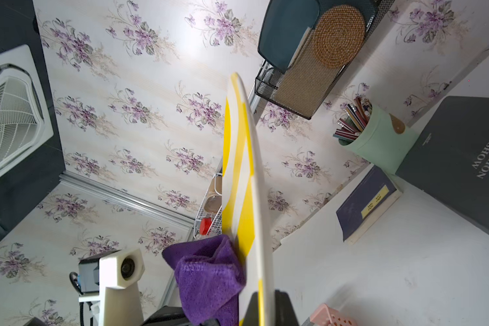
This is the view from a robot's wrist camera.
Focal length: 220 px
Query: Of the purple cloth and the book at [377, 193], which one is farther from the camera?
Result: The book is deeper.
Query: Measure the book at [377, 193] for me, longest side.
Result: Estimated 18.1 centimeters.
